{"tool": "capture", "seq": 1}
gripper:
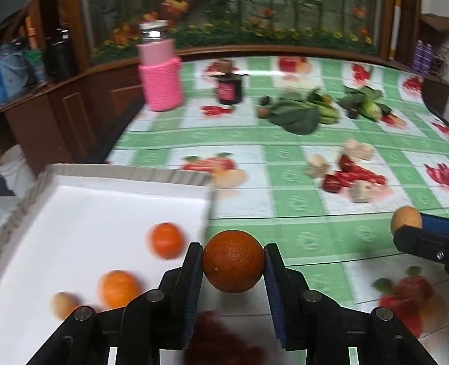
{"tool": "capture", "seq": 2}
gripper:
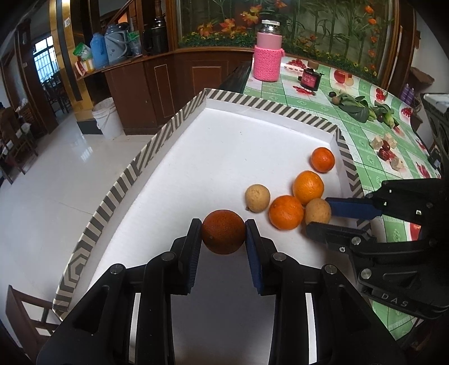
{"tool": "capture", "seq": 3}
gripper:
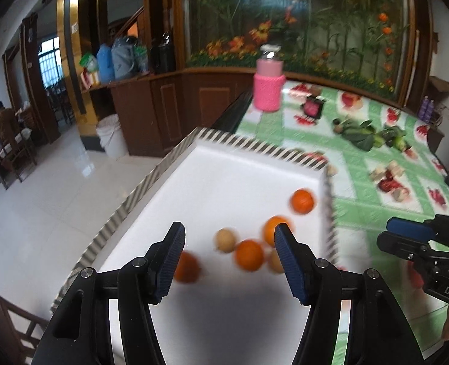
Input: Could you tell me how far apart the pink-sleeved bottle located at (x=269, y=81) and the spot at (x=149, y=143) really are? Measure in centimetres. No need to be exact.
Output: Roughly 133 cm.
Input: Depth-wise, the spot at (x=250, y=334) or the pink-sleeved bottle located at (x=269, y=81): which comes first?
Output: The spot at (x=250, y=334).
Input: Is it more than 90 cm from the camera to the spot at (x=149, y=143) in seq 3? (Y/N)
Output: Y.
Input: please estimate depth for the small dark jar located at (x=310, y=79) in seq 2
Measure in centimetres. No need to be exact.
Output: Roughly 38 cm.
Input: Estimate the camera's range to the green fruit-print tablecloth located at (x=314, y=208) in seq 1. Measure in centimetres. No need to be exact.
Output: Roughly 26 cm.
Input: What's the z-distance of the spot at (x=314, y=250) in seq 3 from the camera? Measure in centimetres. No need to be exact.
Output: Roughly 19 cm.
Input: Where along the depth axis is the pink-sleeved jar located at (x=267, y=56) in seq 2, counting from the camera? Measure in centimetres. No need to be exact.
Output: Roughly 35 cm.
